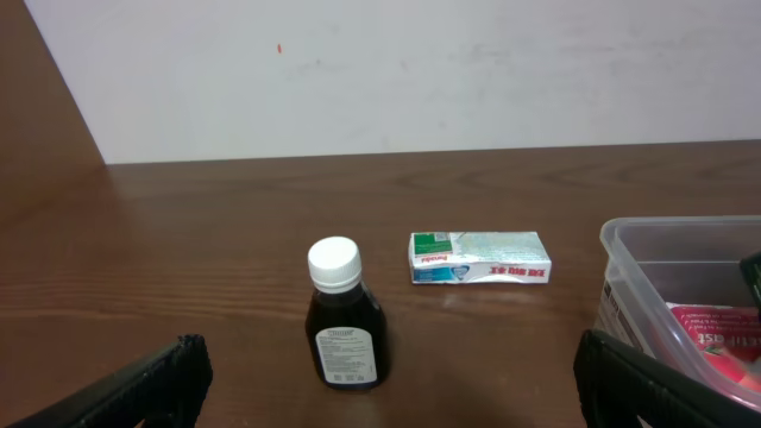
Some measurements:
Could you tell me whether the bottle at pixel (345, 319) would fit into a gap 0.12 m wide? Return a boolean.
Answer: true
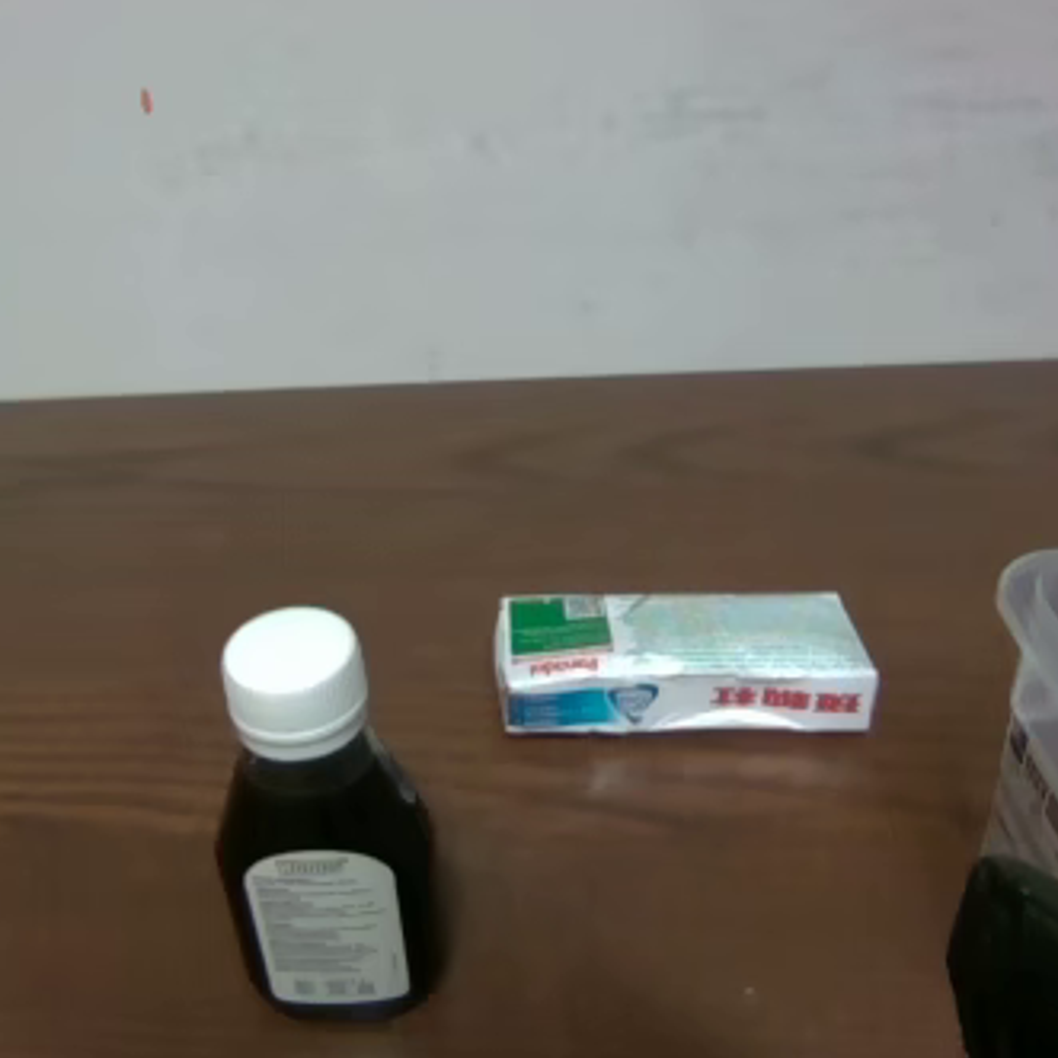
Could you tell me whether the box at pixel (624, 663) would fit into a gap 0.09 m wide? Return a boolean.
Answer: true
